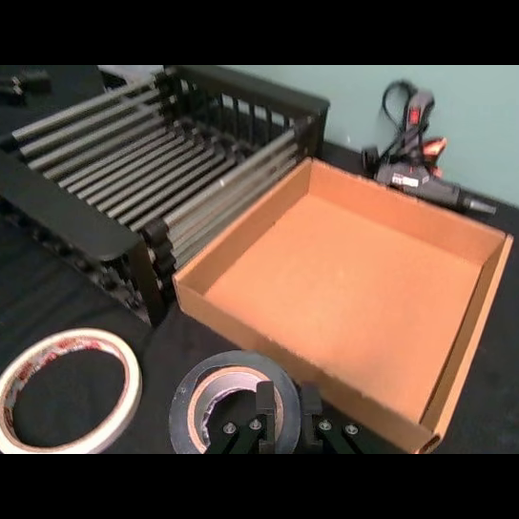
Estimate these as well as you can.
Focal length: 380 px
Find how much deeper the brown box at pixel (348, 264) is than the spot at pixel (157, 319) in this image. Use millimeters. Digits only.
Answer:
47
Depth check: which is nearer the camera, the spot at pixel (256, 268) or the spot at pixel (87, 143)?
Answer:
spot at pixel (256, 268)
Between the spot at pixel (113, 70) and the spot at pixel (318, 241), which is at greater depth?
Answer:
spot at pixel (113, 70)
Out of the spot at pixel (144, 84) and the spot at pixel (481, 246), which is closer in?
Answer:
spot at pixel (481, 246)
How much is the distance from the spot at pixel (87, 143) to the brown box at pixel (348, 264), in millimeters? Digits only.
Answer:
298
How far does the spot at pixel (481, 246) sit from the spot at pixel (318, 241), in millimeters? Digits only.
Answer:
144
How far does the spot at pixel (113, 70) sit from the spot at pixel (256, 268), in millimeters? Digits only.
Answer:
394
